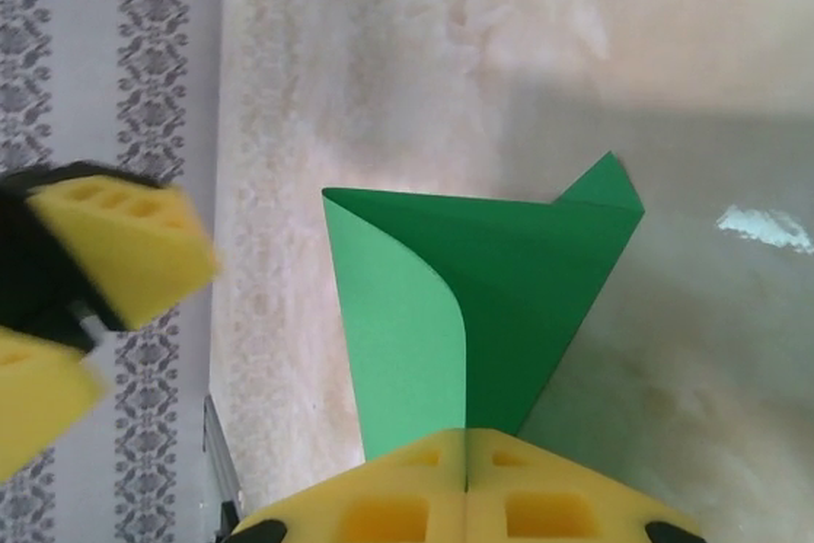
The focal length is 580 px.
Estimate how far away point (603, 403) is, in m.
0.133
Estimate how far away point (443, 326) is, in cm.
11.3
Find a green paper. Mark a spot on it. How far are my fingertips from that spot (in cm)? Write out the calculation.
Where the fingertips would meet: pixel (470, 458), depth ≈ 9.3 cm
Green paper: pixel (468, 294), depth ≈ 11.4 cm
Ahead = object depth - fingertip depth = 11.4 - 9.3 = 2.1 cm
Right of the fingertips ≈ 0.0 cm
Down from the fingertips ≈ -2.5 cm
Distance = √(ahead² + right² + down²) = √(2.1² + 0.0² + (-2.5)²) = 3.3 cm
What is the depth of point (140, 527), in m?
0.717
